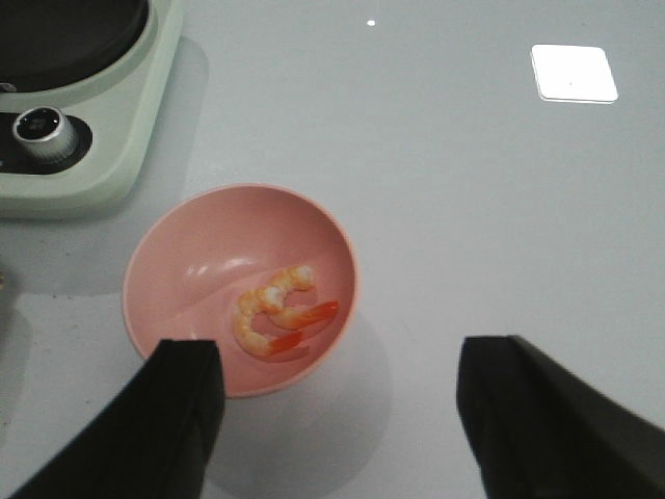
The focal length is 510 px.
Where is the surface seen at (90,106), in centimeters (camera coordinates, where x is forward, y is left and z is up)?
(36.0, 16.6, 9.1)

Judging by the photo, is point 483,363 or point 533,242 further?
point 533,242

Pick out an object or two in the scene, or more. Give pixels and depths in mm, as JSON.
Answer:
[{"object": "pink bowl", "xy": [197, 271], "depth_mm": 337}]

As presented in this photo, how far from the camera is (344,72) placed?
1.522ft

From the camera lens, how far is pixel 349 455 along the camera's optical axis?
0.982 ft

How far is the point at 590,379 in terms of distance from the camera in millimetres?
321

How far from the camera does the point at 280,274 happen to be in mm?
339

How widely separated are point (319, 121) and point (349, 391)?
22.7 centimetres

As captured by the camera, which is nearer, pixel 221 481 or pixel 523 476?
pixel 523 476

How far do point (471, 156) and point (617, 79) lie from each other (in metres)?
0.17

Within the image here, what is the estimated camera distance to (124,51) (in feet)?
1.26

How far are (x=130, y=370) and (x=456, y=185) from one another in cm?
26.7

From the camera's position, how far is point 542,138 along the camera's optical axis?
1.389 ft

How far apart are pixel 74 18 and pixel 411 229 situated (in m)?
0.31

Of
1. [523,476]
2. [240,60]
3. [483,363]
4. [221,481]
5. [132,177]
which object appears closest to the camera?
[523,476]

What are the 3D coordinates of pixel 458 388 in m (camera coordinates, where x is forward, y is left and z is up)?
(0.113, -0.029, -0.033)

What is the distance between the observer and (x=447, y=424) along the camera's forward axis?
0.31m

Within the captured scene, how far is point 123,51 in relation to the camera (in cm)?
38.3
